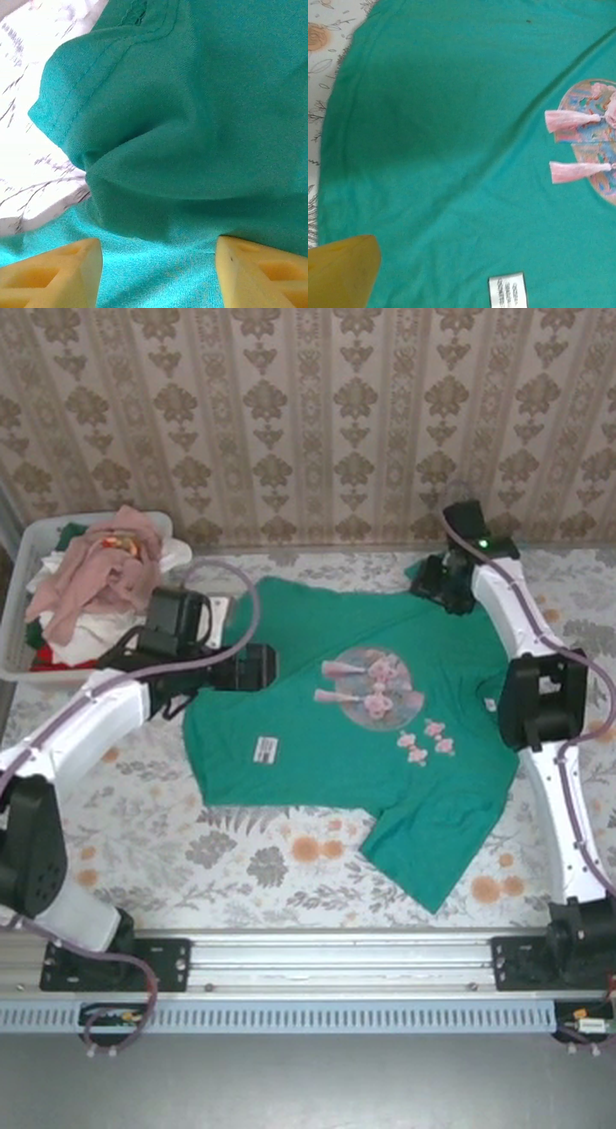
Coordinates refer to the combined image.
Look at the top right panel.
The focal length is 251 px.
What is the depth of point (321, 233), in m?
0.195
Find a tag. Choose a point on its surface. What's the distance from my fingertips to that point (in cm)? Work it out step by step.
Where the fingertips would meet: at (502, 245), depth ≈ 9.4 cm
Tag: at (507, 290), depth ≈ 22.1 cm
Ahead = object depth - fingertip depth = 22.1 - 9.4 = 12.7 cm
Right of the fingertips ≈ 0.7 cm
Down from the fingertips ≈ 8.7 cm
Total distance = sqrt(ahead^2 + right^2 + down^2) = sqrt(12.7^2 + 0.7^2 + 8.7^2) = 15.4 cm
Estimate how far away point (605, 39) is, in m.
0.325
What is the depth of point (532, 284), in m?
0.228
